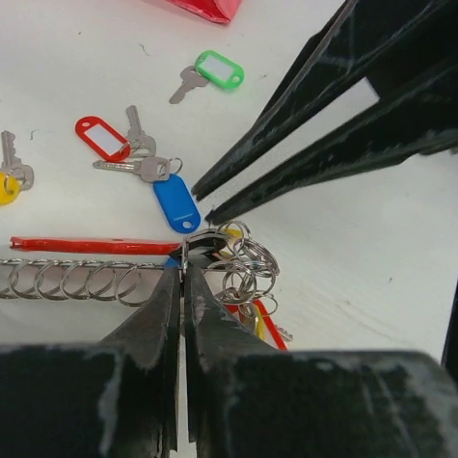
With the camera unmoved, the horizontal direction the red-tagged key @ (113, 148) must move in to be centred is right.
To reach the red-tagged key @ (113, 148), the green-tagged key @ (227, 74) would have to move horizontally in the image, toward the left.
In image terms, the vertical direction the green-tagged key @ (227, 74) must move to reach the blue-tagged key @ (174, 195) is down.
